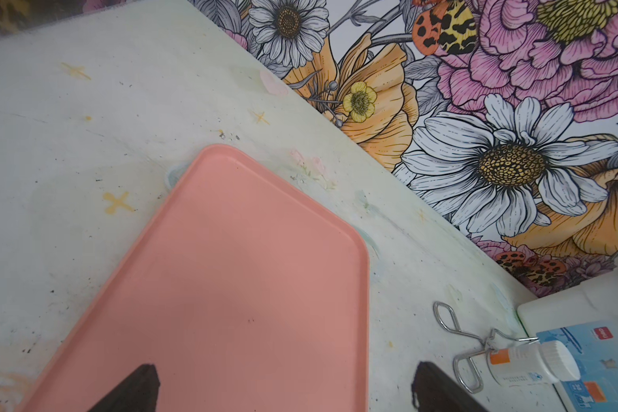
**Question:** how far ahead of the gripper tips is the bare pink tray at pixel (245, 266) along its axis
[a] 75 mm
[b] 145 mm
**Answer:** b

**Question:** Measure the sideways offset of the bare pink tray at pixel (245, 266) from the jaws.
[a] left: 41 mm
[b] right: 41 mm
**Answer:** a

